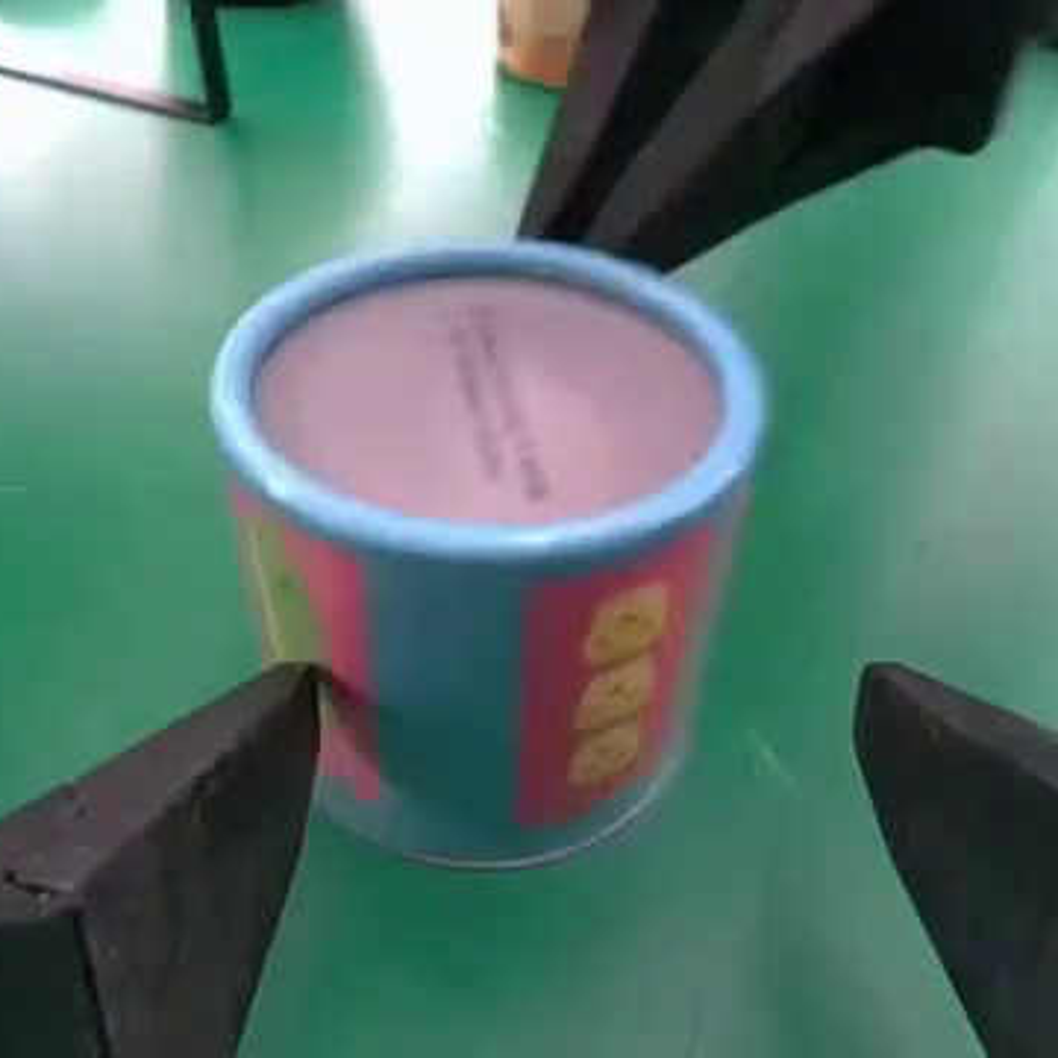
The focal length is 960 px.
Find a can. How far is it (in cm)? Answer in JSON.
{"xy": [486, 471], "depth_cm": 10.2}
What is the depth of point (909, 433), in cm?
20.0
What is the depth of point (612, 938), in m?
0.117
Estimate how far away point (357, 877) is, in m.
0.123
